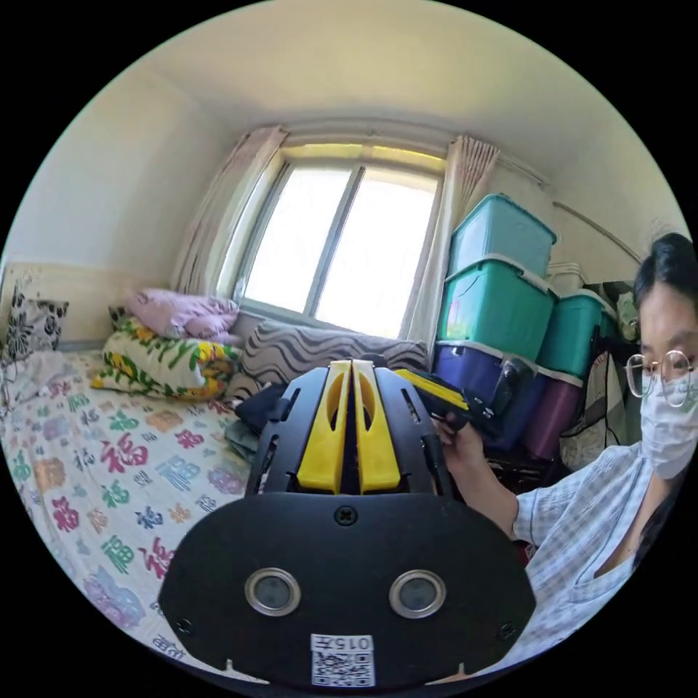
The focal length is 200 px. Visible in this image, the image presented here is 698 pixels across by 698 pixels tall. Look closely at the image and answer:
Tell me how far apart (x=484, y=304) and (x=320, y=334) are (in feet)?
3.024

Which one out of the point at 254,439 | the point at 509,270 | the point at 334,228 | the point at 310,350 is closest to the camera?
the point at 509,270

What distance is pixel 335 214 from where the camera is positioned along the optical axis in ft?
5.360

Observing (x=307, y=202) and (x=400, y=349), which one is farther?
(x=307, y=202)

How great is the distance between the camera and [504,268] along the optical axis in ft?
1.991

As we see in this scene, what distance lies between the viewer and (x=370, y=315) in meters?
1.677

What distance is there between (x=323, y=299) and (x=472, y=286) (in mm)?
1255

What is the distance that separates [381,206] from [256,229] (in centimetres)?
128.6

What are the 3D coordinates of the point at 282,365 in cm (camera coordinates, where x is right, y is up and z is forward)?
(-43.8, -5.4, 125.0)

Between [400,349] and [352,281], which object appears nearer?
[400,349]

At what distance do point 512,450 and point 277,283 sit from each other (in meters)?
2.111

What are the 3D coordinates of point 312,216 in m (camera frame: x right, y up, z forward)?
(-0.385, 1.365, 1.701)

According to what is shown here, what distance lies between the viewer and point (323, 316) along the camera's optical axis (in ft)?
5.719

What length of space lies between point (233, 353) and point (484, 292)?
1.571 metres

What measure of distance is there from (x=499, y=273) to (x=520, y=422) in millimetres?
595

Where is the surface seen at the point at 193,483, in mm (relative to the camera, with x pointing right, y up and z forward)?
(-620, -497, 563)

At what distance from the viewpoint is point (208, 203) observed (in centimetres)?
145.0

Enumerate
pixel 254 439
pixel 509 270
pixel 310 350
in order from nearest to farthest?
pixel 509 270
pixel 254 439
pixel 310 350

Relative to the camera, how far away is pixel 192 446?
75.4cm

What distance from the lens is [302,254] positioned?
1.745 metres

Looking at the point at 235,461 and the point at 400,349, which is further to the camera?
the point at 400,349

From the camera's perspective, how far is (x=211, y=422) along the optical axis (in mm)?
1017

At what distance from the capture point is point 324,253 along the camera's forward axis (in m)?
1.682
